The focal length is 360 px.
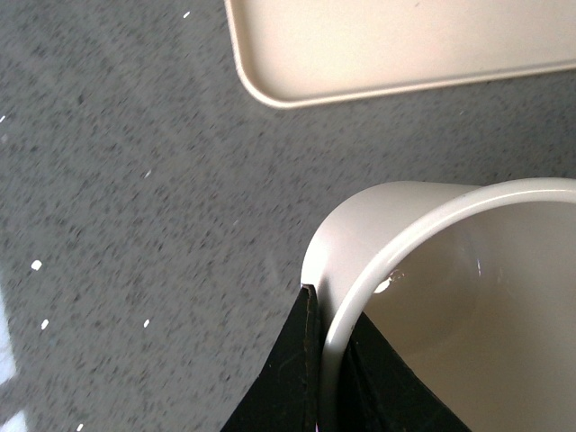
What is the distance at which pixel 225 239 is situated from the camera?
0.24 meters

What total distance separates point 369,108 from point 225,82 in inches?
4.08

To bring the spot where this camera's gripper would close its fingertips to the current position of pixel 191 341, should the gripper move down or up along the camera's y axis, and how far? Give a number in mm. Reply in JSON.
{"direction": "down", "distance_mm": 56}

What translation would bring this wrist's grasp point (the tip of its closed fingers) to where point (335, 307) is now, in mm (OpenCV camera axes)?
(1, -3, -24)

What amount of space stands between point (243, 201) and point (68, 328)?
0.445ft

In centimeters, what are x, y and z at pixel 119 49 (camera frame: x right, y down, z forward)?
(-11.5, -11.8, 24.3)

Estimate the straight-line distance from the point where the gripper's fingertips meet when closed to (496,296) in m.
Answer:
0.10

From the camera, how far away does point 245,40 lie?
0.812 ft

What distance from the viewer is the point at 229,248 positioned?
23.8 cm

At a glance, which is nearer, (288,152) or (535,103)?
(288,152)

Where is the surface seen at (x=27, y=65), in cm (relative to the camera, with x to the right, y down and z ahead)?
(-17.2, -10.3, 23.5)

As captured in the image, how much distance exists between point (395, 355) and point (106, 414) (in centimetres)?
22.2

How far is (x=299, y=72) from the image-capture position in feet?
0.83

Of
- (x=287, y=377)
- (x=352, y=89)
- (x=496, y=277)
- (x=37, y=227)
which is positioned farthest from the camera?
(x=352, y=89)

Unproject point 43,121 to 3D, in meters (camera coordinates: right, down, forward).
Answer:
(-0.159, -0.066, 0.232)

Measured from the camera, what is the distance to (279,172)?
0.25 meters

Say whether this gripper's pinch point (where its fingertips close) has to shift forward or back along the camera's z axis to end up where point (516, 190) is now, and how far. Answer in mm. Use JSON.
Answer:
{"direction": "back", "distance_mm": 35}

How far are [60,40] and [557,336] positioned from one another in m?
0.32

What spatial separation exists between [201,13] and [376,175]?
0.553ft

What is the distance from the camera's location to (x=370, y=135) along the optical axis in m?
0.26

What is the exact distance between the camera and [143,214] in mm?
233

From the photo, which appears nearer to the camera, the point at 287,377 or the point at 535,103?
the point at 287,377

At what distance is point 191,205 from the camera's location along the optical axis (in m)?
0.24

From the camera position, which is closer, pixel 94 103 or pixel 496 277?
pixel 496 277

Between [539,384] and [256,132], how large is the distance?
0.20 metres

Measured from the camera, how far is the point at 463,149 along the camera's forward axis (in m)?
0.26

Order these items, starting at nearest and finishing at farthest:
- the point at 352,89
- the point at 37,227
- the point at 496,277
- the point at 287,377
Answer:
the point at 287,377 → the point at 496,277 → the point at 37,227 → the point at 352,89
